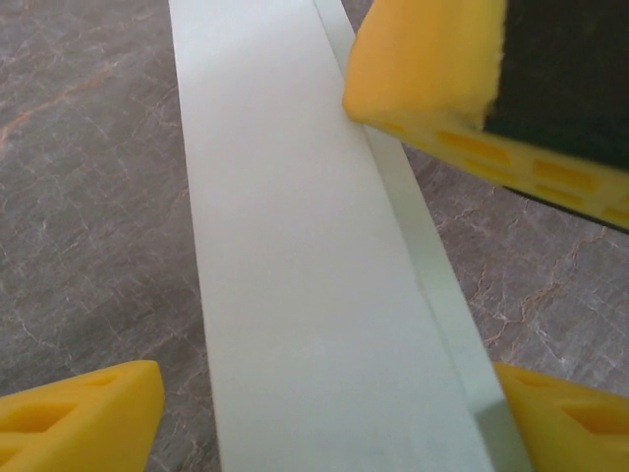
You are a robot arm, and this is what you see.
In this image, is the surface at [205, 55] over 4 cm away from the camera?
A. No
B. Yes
B.
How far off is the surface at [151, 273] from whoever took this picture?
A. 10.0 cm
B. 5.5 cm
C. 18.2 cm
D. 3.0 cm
C.
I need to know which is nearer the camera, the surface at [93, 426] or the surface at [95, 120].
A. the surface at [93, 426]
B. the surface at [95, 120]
A.
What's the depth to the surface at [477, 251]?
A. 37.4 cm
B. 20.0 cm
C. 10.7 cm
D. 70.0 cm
B.
